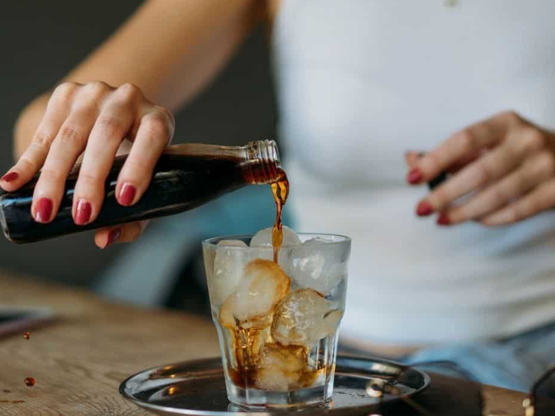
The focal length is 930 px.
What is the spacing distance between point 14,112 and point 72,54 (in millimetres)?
301

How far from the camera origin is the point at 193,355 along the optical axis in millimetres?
947

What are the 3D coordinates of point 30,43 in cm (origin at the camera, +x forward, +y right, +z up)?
(315, -83, 56)

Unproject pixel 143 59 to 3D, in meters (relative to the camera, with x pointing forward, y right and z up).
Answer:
(1.18, -0.17, 0.19)

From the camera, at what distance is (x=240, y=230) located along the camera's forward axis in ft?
10.2

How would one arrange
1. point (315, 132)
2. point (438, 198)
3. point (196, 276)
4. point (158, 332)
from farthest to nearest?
1. point (196, 276)
2. point (315, 132)
3. point (158, 332)
4. point (438, 198)

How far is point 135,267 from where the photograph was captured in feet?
9.88

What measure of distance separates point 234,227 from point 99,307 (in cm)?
187

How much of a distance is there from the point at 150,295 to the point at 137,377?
2106 millimetres

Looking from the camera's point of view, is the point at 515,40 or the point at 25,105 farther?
the point at 25,105

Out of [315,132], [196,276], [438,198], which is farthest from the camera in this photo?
[196,276]

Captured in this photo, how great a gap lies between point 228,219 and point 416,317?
78.6 inches

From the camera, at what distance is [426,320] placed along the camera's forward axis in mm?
1226

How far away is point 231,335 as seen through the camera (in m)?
0.68

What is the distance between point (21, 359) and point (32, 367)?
0.05 metres

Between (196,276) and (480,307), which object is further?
(196,276)

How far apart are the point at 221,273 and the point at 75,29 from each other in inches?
108

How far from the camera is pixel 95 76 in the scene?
1.11 meters

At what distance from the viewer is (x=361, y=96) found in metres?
1.26

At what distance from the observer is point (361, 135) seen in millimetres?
1248

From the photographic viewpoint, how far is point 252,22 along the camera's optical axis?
1439mm

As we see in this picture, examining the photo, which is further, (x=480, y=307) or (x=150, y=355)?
(x=480, y=307)

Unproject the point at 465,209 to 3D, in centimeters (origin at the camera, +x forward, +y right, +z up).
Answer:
(91, 18, 0)
